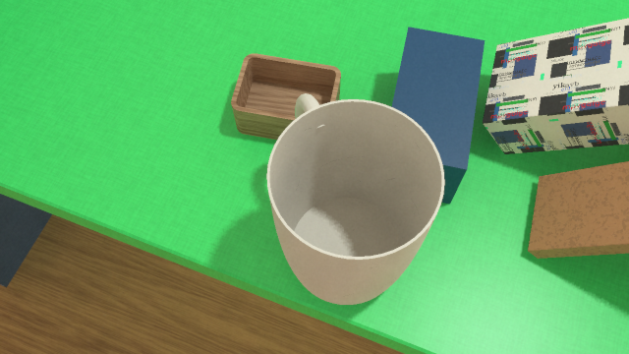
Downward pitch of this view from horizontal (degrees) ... 64
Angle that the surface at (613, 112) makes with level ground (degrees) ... 90
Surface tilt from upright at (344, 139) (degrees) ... 1
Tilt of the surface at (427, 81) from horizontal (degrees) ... 0
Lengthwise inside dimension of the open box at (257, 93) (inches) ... 3
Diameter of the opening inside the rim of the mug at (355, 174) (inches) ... 4
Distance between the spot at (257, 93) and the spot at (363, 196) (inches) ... 5
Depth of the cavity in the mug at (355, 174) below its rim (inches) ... 5
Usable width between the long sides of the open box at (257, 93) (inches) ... 2
